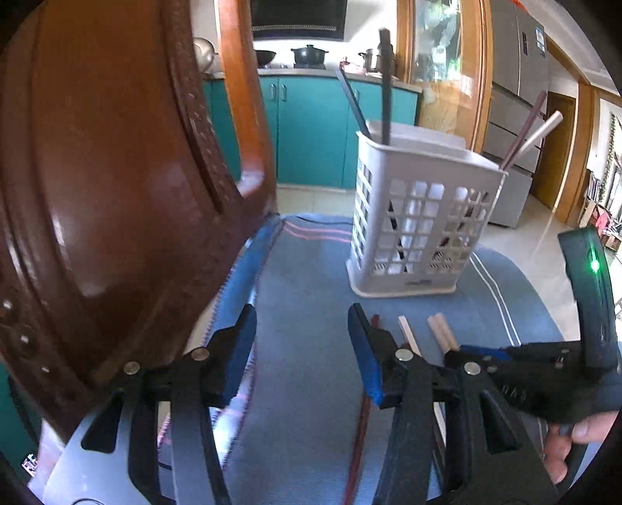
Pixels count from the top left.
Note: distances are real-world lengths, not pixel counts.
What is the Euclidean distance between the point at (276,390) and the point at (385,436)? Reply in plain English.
roughly 88 millimeters

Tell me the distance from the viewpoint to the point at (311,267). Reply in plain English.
Depth: 266 millimeters.

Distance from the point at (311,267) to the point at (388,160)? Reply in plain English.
Roughly 148 millimeters in a straight line.

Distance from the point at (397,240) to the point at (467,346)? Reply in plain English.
approx 120 millimeters

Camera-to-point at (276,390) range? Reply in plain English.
About 154 millimeters.

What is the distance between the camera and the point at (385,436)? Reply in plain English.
It's about 124 millimeters away.

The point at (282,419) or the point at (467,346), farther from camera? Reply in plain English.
Farther: the point at (467,346)

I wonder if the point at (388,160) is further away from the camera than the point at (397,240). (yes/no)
No

